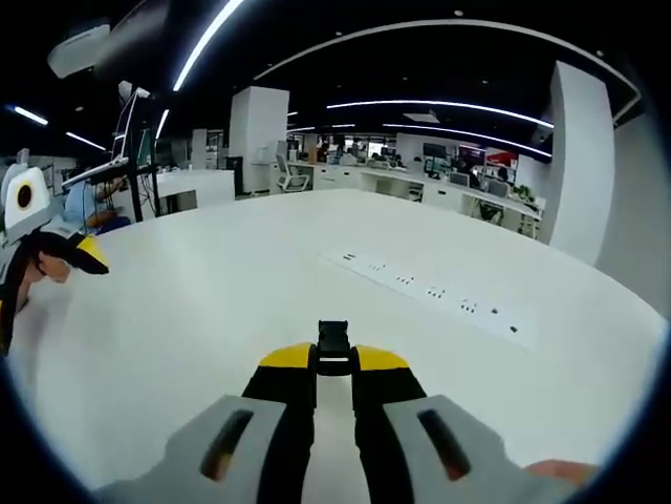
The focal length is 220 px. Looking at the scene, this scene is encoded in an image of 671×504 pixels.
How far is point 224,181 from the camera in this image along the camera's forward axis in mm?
1783

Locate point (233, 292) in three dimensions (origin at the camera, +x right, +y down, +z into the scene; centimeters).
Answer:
(-10.7, 4.4, 21.2)

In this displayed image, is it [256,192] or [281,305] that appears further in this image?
[256,192]

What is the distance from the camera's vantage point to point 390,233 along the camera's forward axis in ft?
1.339

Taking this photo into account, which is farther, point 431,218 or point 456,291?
point 431,218

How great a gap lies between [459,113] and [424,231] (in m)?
5.181

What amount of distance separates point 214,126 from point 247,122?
167.8 cm

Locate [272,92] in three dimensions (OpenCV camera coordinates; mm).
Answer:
(-1375, -3460, 3788)

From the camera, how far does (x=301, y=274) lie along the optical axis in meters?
0.256

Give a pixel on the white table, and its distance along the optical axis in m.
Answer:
(262,294), 0.215 m

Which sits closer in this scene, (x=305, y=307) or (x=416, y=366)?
(x=416, y=366)

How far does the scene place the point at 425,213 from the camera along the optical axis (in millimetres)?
609

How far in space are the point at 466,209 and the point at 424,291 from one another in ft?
6.999

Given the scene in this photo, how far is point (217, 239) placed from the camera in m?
0.337

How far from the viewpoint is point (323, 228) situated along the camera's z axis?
1.348 feet

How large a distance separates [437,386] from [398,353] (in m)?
0.042

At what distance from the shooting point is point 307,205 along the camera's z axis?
23.26 inches

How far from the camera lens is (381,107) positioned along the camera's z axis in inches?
173.11
